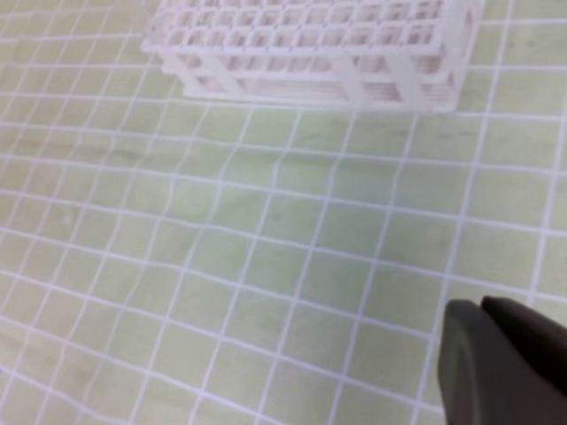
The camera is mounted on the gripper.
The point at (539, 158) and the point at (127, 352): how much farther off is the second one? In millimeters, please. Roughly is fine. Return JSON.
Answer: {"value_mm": 73}
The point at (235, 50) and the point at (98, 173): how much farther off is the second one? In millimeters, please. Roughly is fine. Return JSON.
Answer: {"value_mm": 105}
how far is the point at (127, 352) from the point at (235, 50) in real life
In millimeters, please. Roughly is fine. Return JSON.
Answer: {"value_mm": 243}
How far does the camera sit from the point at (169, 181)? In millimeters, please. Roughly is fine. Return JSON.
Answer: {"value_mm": 465}
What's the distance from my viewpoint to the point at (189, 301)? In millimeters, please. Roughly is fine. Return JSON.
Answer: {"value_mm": 408}
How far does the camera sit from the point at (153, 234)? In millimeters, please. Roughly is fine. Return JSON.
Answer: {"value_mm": 449}
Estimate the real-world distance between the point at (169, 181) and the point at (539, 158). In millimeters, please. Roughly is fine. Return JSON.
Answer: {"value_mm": 285}
